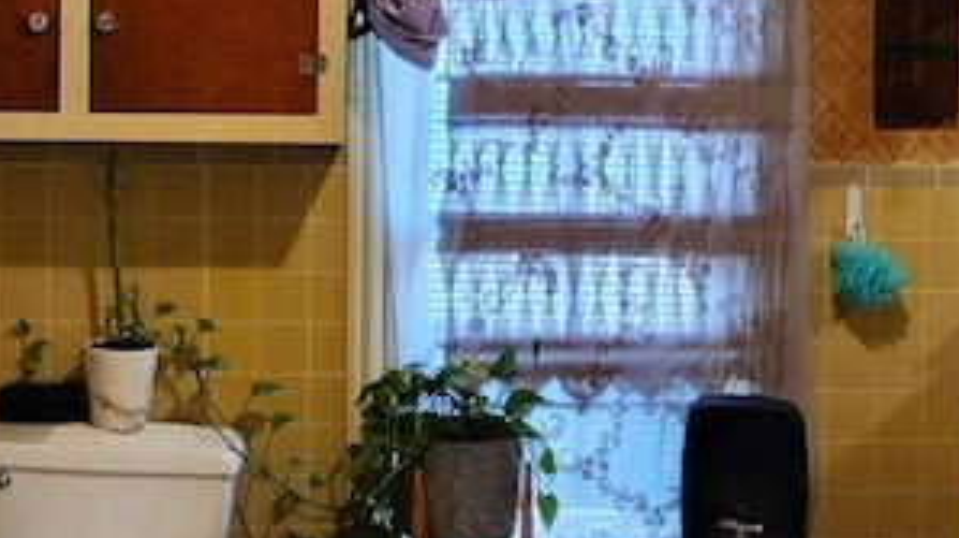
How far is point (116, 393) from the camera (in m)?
2.494
